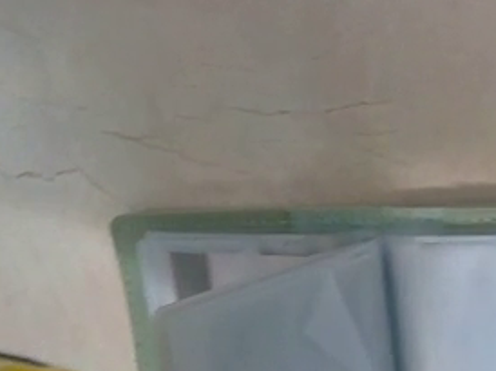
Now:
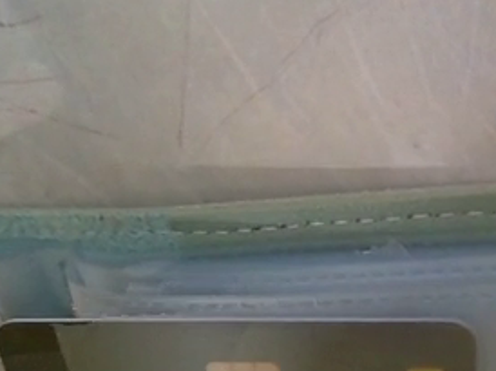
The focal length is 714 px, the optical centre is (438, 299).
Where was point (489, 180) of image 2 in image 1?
out of view
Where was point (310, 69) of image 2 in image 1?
out of view
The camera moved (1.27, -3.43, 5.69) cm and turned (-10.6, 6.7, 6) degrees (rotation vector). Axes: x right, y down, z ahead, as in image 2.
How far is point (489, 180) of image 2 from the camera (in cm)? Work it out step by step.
Same point in image 1: out of view, so can't triangulate
Estimated depth: about 7.5 cm
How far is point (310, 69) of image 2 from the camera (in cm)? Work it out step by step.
Same point in image 1: out of view, so can't triangulate
Estimated depth: about 7.5 cm
